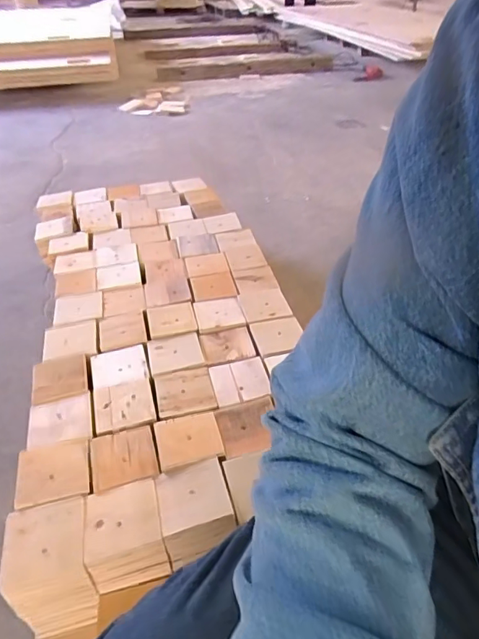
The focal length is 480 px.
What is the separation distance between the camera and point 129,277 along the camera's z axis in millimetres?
1075

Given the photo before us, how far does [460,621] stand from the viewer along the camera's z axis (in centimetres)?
32.0

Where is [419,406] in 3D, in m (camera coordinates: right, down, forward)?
(0.095, 0.046, 0.250)

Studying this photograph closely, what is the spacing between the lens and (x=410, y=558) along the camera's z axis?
25.2 cm

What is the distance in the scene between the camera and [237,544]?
0.336 meters

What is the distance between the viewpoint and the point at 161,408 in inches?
30.34

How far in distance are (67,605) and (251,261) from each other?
71.3 centimetres

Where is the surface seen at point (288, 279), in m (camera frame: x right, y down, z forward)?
(0.141, -0.116, 1.363)

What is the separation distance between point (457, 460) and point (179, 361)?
2.111ft

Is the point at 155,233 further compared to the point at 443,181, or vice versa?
the point at 155,233

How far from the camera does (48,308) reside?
54.92 inches

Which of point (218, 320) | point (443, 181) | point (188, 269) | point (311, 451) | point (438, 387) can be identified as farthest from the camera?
point (188, 269)

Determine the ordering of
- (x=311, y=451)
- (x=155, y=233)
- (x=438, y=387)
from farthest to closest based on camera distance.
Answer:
(x=155, y=233), (x=311, y=451), (x=438, y=387)

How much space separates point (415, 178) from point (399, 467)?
0.531ft

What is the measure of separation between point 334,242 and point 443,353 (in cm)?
126.6

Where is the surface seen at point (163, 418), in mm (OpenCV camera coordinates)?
(-117, 151, 757)

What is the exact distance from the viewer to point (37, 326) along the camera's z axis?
51.32 inches

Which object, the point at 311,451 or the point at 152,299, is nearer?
the point at 311,451

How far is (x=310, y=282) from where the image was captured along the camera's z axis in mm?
1348

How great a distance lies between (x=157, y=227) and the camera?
1.239 m

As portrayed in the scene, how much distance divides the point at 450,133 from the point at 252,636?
239mm

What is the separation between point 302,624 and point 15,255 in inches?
67.86

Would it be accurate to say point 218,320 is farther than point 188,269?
No
